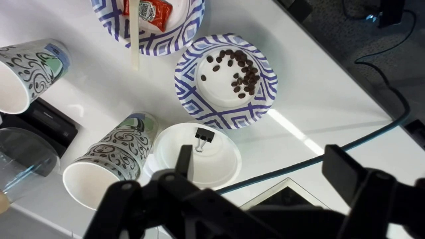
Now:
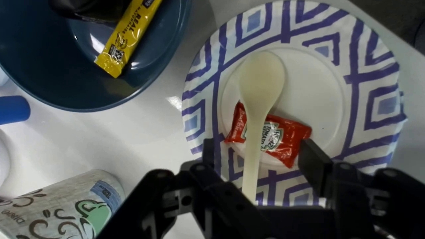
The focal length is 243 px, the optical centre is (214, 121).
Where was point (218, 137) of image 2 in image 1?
[117, 12]
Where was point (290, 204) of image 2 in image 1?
[156, 50]
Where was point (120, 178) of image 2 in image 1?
[65, 44]
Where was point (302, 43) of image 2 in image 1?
out of view
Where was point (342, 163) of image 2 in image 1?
on the gripper
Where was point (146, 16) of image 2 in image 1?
out of view
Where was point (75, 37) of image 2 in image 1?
out of view
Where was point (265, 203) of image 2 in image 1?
[144, 50]
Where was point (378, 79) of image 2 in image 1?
out of view
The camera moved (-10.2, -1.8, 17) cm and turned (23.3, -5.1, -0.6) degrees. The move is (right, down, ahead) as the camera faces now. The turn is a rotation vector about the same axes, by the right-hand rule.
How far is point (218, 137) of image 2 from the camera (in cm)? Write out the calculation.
Match in image 1: (117, 12)
Lens distortion: small
Without the rotation = (117, 12) rotated by (-23.3, 5.1, 0.6) degrees = (149, 118)
Disparity in x = 149 - 218 = -69 px
Pixels from centre = 149 - 214 = -65 px
Depth = (focal length * move right - pixels from centre * move ahead) / disparity = (243 * (-10.2) - (-65) * 17) / (-69) = (-2478.6 - (-1105)) / (-69) = -1373.6 / (-69) = 19.9 cm
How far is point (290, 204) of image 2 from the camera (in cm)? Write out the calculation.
Match in image 1: (156, 50)
Lens distortion: small
Without the rotation = (156, 50) rotated by (-23.3, 5.1, 0.6) degrees = (180, 151)
Disparity in x = 180 - 290 = -110 px
Pixels from centre = 180 - 214 = -34 px
Depth = (focal length * move right - pixels from centre * move ahead) / disparity = (243 * (-10.2) - (-34) * 17) / (-110) = (-2478.6 - (-578)) / (-110) = -1900.6 / (-110) = 17.3 cm
